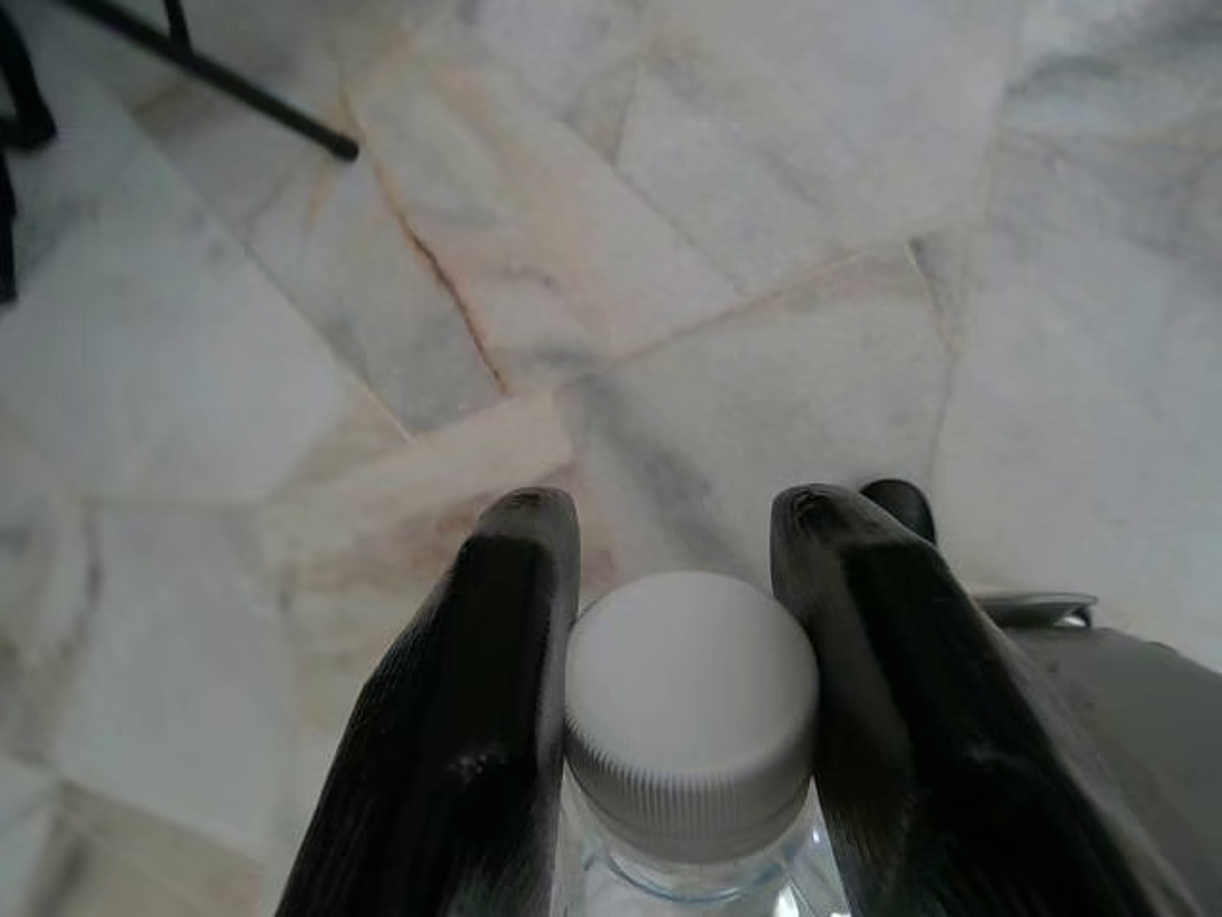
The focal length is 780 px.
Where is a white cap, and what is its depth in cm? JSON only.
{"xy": [694, 677], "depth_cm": 7.8}
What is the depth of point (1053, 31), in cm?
68.0
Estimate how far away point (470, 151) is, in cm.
79.1
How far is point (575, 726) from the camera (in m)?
0.075
